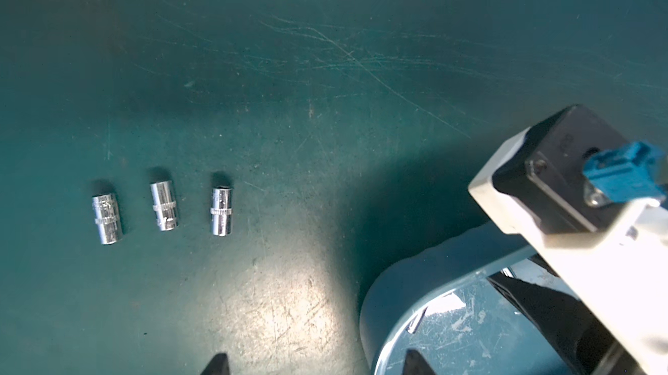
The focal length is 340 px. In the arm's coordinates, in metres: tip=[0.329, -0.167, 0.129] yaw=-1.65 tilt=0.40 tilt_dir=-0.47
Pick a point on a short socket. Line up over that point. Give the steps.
Short socket: pixel (223, 193)
Where the gripper would land: (288, 220)
Error right in the image: about -0.038 m
Error up in the image: about 0.018 m
Image right, in the arm's axes = (cos(yaw), sin(yaw)) = (cos(-1.65), sin(-1.65)) = (-0.079, -0.997)
Image up, in the arm's axes = (-sin(yaw), cos(yaw)) = (0.997, -0.079)
Move = error right * image right + error up * image up = -0.038 * (-0.079, -0.997) + 0.018 * (0.997, -0.079) = (0.021, 0.036) m
New position = tip + move = (0.329, -0.167) + (0.021, 0.036) = (0.350, -0.131) m
Length of the move = sqrt(0.021^2 + 0.036^2) = 0.042 m
Lined up before the move (within 0.02 m)? 0.042 >= 0.02, so no
